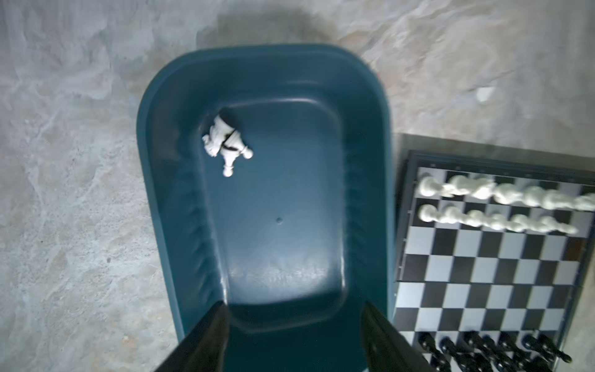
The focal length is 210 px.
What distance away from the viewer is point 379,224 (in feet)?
0.547

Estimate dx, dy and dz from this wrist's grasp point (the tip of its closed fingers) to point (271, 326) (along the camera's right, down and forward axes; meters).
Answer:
(-0.022, 0.083, 0.127)

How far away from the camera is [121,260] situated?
200 millimetres

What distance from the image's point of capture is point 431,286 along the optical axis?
0.727 feet

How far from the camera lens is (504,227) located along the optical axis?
218mm

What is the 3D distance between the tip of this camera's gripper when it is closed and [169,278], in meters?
0.096

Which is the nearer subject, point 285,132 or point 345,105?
point 345,105

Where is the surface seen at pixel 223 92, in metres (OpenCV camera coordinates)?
(-0.059, -0.077, 0.175)

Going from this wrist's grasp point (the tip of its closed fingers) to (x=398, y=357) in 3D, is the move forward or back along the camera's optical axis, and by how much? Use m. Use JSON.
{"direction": "back", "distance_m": 0.031}

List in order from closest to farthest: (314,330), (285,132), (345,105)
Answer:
(345,105) → (285,132) → (314,330)

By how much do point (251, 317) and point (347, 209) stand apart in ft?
0.481

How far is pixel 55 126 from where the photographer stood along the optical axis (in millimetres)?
176

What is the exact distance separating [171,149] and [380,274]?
18.9cm

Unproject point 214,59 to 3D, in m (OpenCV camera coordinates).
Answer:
(-0.049, -0.077, 0.131)

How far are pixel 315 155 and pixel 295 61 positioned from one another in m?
0.083

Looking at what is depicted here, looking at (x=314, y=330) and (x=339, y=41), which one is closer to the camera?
(x=339, y=41)

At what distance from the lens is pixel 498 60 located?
214mm

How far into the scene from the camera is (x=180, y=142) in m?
0.167

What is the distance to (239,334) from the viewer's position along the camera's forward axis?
21.0 centimetres

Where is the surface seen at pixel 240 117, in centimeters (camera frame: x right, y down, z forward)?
(-4.8, -6.3, 19.0)

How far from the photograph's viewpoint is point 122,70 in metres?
0.176

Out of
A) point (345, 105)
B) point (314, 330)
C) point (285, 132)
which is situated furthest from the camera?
point (314, 330)

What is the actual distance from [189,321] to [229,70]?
17.4 centimetres

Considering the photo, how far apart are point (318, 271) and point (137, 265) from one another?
18.1 cm

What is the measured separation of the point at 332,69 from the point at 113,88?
0.183m

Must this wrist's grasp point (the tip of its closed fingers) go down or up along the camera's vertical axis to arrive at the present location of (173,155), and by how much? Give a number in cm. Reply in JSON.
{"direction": "up", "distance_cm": 7.6}

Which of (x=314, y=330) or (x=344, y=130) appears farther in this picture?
(x=314, y=330)
